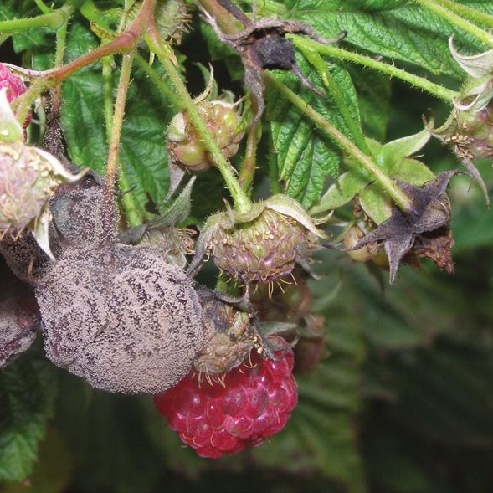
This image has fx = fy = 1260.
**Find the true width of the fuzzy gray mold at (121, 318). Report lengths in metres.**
The breadth of the fuzzy gray mold at (121, 318) is about 0.022 metres.

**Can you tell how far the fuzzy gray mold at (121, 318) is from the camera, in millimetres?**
Looking through the camera, the fuzzy gray mold at (121, 318) is about 157 millimetres away.

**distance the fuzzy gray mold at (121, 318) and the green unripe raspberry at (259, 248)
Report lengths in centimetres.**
Measured in 3D, the distance from the fuzzy gray mold at (121, 318) to the green unripe raspberry at (259, 248) is 2.3 centimetres.

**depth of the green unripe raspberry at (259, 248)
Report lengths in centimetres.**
The camera is separated from the green unripe raspberry at (259, 248) by 16.8 centimetres.

